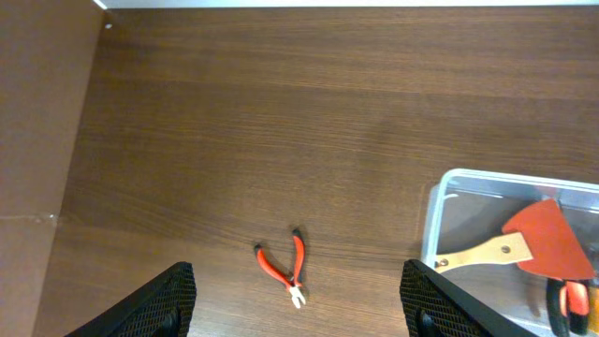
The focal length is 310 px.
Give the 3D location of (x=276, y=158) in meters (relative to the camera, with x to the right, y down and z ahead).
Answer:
(-0.039, -0.017, 0.499)

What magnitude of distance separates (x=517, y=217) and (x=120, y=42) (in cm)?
74.1

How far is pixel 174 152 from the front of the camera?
21.07 inches

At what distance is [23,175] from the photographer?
1.628 feet

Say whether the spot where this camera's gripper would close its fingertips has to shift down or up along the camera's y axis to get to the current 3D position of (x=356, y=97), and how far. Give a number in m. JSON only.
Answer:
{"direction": "up", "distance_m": 0.149}

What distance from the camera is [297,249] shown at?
1.507 ft

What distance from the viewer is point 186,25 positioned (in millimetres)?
574

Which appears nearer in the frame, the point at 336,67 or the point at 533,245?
the point at 533,245

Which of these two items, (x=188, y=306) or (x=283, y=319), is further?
(x=283, y=319)

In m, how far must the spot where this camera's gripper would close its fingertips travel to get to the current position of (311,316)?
0.400

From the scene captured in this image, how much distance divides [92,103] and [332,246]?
20.87 inches

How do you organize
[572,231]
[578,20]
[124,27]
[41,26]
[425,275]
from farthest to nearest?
[124,27]
[41,26]
[578,20]
[572,231]
[425,275]

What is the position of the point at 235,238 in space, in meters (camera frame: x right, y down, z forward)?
(-0.105, 0.111, 0.490)

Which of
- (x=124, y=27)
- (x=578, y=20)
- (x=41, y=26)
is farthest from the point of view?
(x=124, y=27)

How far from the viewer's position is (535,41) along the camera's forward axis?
454mm

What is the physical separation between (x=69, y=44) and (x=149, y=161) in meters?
0.267

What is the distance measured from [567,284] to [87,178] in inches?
30.25

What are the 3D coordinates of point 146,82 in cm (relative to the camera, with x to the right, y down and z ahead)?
(-29.0, -16.3, 57.0)

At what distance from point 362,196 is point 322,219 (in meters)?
0.071

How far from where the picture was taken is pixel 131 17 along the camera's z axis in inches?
23.67

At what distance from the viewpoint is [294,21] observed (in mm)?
533

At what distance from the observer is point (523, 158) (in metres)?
0.432

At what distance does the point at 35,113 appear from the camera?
505 millimetres

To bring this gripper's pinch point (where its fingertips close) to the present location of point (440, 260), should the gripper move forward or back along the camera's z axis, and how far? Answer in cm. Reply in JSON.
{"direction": "forward", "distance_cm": 31.6}

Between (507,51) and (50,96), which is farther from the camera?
(50,96)

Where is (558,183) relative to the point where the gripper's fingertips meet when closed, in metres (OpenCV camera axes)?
(0.285, -0.018, 0.235)

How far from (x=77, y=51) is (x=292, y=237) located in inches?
21.04
